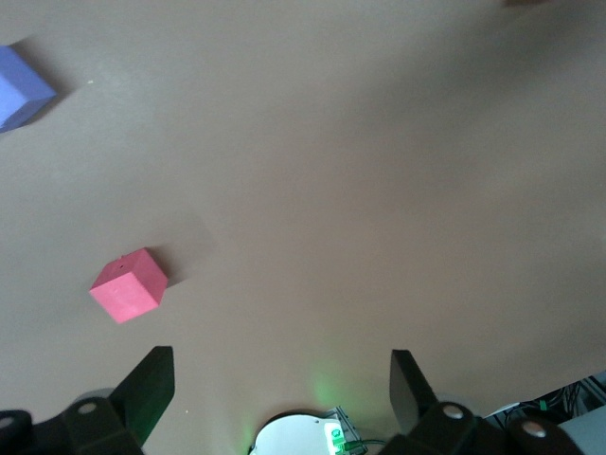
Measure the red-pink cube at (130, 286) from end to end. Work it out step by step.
True span ≈ 8.4 cm
Edge pixels: (103, 307), (158, 265)
Span in pixels = sqrt((158 - 103)^2 + (307 - 265)^2) = 69 px
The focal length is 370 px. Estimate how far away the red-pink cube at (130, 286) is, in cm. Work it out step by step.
Depth = focal length * true span / span in pixels = 370 * 8.4 / 69 = 45.0 cm
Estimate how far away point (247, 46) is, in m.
0.403
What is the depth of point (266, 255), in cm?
52.0
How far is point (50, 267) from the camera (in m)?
0.485
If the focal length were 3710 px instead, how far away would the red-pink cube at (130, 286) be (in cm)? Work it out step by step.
Depth = focal length * true span / span in pixels = 3710 * 8.4 / 69 = 451.7 cm
